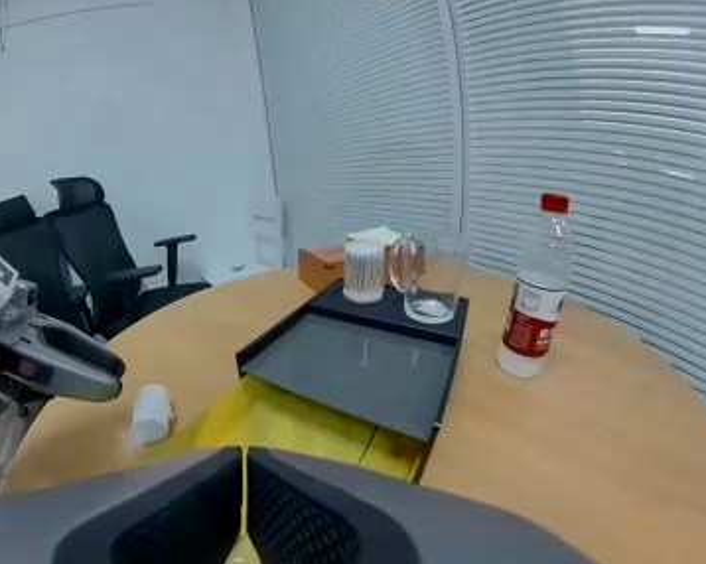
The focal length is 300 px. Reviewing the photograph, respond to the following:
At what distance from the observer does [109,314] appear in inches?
40.02

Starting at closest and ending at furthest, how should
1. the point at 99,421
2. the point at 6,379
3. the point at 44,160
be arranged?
the point at 6,379
the point at 99,421
the point at 44,160

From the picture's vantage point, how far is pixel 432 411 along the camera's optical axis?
0.826ft

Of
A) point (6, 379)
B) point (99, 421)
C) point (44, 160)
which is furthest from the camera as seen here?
point (44, 160)

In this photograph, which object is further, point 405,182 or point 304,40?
point 304,40

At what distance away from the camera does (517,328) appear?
38.1cm

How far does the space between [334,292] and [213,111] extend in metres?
1.623

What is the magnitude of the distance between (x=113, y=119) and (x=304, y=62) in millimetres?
1043

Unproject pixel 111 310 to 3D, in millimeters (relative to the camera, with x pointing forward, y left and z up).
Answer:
(1022, 1054, -116)

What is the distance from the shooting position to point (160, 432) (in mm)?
242

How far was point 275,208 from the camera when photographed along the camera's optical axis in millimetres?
1645

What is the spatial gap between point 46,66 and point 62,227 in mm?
980

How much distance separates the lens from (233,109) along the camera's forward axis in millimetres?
1549

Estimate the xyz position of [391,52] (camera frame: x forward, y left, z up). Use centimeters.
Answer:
(87.7, -16.7, 73.2)

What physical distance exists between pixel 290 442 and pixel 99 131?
178.8cm

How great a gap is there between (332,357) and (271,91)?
1601mm

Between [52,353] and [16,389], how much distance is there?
2.25 inches

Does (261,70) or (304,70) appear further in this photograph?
(261,70)

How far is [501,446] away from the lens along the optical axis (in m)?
0.291

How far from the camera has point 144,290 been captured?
1.385 meters

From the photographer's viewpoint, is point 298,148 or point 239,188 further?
point 239,188

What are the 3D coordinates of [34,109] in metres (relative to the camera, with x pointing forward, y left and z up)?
(0.845, 1.525, 0.979)

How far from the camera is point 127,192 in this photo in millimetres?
1282
